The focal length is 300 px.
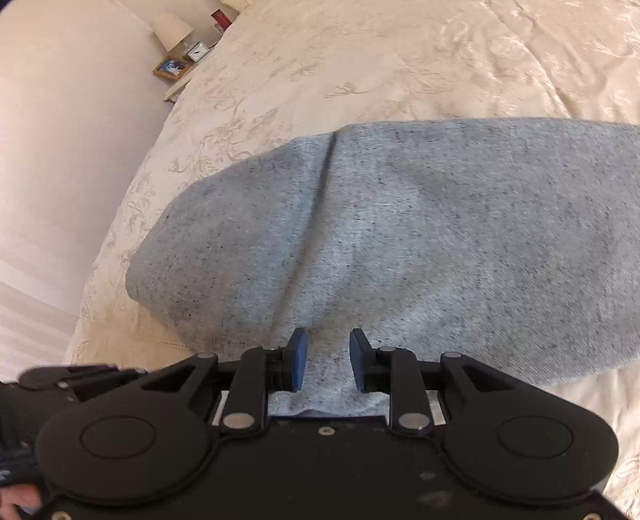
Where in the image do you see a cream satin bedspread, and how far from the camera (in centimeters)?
[419, 65], 25.3 centimeters

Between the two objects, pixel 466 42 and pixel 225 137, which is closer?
pixel 466 42

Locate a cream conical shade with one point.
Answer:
[173, 29]

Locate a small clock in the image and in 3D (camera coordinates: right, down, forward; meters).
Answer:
(197,52), at (-0.766, -1.227, 1.271)

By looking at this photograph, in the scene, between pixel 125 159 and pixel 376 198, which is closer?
pixel 376 198

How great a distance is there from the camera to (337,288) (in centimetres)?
19.2

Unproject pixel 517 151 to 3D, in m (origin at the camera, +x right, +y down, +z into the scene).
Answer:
(0.133, -0.079, 0.168)

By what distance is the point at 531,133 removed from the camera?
0.545 feet

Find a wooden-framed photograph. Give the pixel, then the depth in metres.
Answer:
(171, 67), 1.321 metres

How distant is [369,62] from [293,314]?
30.7 cm

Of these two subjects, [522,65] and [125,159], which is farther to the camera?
[125,159]

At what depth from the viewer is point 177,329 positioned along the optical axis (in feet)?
0.84

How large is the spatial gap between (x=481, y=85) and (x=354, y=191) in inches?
6.25

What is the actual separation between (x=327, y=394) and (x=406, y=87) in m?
0.27

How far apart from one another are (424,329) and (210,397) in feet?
0.41

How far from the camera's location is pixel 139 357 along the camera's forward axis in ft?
0.94

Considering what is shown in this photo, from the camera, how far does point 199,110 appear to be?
1.784 feet

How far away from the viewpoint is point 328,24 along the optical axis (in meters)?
0.43

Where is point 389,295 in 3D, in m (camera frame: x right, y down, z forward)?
(0.036, 0.019, 0.177)

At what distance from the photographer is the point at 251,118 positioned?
373 millimetres

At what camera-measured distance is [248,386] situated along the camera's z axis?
2.74 inches

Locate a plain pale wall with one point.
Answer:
(67, 120)
